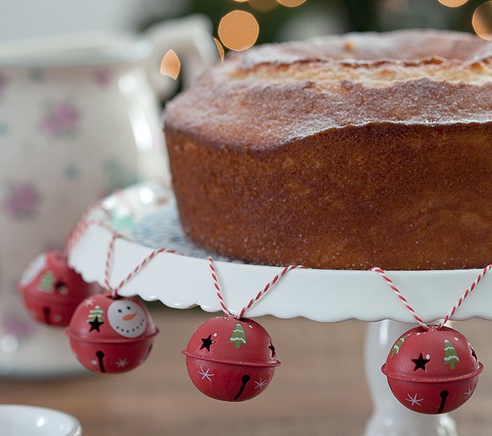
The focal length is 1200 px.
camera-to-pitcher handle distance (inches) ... 32.8
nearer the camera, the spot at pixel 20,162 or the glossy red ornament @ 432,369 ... glossy red ornament @ 432,369
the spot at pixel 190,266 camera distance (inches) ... 22.5
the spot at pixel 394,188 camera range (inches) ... 22.5
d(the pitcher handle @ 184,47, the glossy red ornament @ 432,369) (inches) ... 14.8
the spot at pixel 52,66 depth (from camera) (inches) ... 31.2
